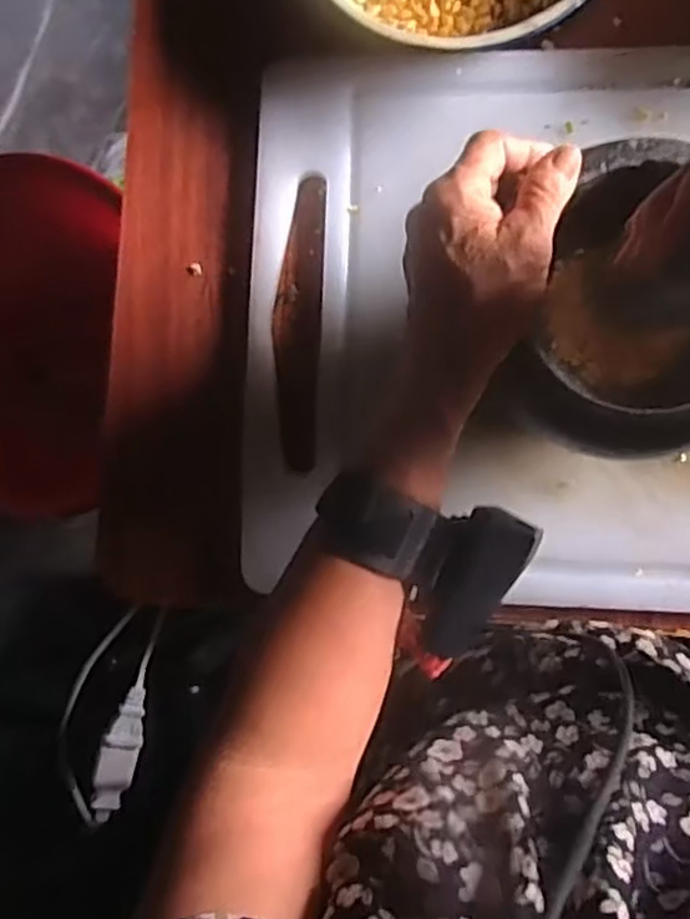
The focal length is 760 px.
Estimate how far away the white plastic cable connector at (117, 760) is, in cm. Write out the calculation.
Endpoints: (141, 677), (96, 824)
Actual span ~ 9.8 cm
Span in pixels = sqrt((141 - 96)**2 + (824 - 677)**2) = 154 px
Distance from the camera = focal length * actual span / span in pixels = 760 * 9.8 / 154 = 48.4 cm
